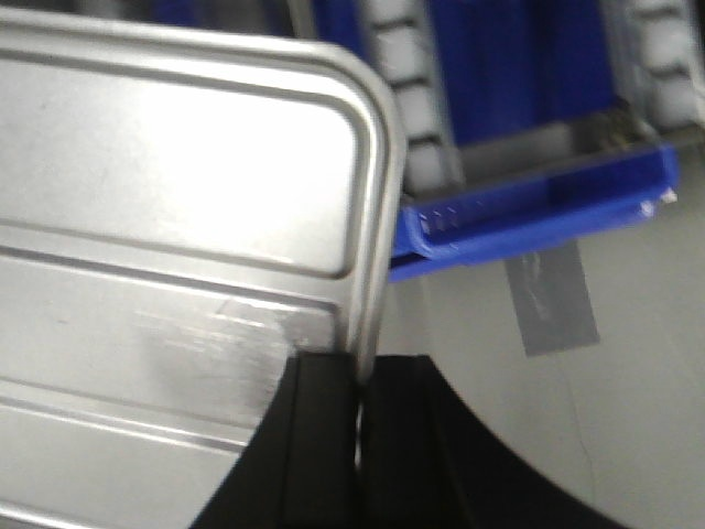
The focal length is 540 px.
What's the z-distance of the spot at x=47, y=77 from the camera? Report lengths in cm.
Around 12cm.
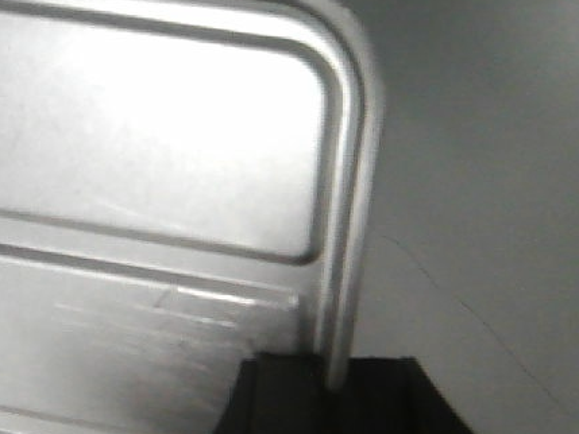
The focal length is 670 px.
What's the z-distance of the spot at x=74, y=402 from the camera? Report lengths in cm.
Around 13cm.
